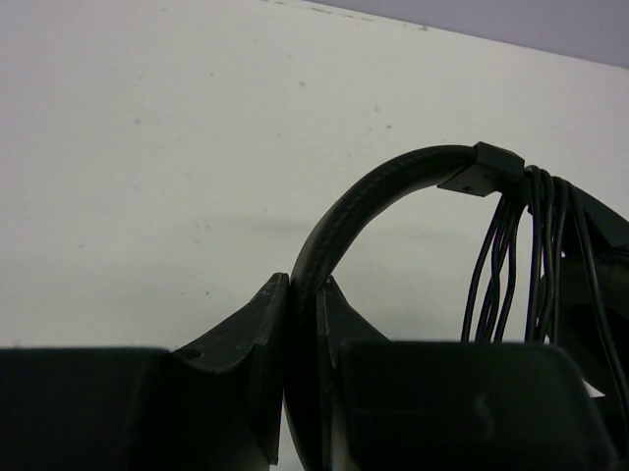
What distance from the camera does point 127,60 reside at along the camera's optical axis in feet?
1.25

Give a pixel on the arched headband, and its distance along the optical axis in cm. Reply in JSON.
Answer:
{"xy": [377, 196], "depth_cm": 13.5}

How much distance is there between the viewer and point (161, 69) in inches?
15.21

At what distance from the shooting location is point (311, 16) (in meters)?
0.49

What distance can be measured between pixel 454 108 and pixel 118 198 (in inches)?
15.43

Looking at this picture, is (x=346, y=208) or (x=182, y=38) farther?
(x=182, y=38)

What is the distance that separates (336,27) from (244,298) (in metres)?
0.38

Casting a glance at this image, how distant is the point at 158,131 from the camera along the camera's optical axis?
0.35 metres

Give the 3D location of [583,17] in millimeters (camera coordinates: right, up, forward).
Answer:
(386, 324, 551)

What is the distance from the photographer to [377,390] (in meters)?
0.03

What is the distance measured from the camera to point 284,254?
324mm

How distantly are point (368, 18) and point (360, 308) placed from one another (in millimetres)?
412

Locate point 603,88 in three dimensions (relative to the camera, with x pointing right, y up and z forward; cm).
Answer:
(44.4, 23.5, 58.7)

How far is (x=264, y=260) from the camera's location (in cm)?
31.8

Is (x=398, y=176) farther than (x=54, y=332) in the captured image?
No

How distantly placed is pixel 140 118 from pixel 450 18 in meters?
0.45

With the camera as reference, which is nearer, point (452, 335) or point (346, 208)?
point (346, 208)

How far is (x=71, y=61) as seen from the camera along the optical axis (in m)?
0.36
